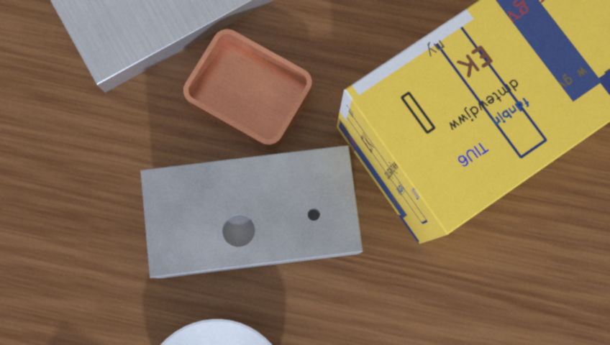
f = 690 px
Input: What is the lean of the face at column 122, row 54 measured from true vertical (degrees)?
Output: 90°
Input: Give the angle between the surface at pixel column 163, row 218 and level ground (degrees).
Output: 0°
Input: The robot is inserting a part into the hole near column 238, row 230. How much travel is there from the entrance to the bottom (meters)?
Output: 0.006 meters
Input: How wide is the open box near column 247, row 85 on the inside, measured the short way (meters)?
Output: 0.047 meters
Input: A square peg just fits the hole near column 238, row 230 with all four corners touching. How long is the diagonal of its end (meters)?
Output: 0.019 meters
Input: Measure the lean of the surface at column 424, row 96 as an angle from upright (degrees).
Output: 90°
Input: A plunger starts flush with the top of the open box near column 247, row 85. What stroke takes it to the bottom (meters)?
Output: 0.015 meters
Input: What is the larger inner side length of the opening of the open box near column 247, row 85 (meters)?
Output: 0.062 meters
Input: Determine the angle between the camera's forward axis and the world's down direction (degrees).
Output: 9°
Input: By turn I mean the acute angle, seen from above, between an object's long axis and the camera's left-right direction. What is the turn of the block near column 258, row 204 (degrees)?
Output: 7°
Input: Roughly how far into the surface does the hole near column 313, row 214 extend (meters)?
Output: 0.010 meters
